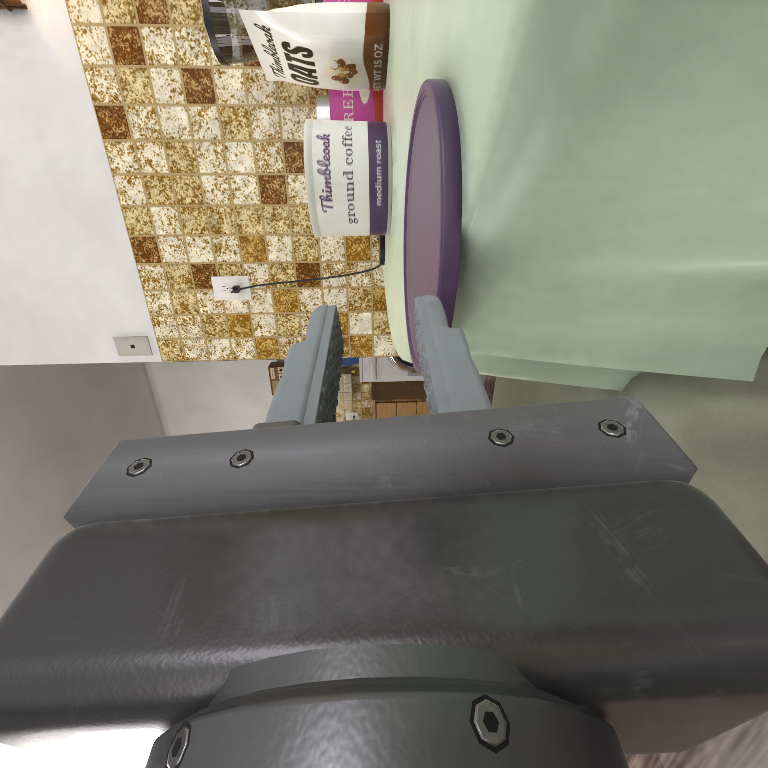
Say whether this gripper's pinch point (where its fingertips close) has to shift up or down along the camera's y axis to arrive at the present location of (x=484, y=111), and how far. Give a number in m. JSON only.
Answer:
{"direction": "up", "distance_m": 0.069}

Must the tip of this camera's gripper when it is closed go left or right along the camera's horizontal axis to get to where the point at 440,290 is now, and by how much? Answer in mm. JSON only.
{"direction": "right", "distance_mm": 29}

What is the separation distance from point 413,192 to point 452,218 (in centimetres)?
12.0

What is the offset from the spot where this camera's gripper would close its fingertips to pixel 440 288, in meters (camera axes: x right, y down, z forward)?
(0.029, -0.018, 0.015)

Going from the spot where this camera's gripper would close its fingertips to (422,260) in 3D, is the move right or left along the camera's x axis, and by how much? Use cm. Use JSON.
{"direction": "right", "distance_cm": 2.7}

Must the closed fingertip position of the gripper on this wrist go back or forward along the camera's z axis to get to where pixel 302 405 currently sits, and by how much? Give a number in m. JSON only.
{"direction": "back", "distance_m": 0.057}

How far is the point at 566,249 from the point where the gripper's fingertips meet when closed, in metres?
0.094

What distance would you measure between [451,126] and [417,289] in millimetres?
106

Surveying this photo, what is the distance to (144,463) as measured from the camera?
0.245 ft

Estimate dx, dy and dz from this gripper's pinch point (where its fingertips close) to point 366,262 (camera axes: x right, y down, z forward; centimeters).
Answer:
(-5.4, -36.7, 105.7)

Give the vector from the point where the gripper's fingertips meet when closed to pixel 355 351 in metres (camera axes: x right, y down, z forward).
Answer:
(-0.099, -0.089, 1.182)

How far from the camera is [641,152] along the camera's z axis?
0.127m

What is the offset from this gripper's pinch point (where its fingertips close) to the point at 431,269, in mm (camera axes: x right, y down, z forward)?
(28, -35, 42)

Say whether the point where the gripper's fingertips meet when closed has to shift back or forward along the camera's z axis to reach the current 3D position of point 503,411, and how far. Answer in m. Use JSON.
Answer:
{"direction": "back", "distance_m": 0.084}

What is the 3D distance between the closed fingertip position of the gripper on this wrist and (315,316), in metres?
0.028

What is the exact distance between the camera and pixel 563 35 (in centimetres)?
10.2

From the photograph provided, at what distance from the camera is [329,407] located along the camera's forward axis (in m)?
0.121

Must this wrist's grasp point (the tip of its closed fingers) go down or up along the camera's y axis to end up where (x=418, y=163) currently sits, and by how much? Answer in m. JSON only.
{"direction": "up", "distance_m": 0.114}

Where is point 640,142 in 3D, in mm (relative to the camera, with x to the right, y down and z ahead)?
(85, -80, 124)

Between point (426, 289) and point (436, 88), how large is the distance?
95 millimetres
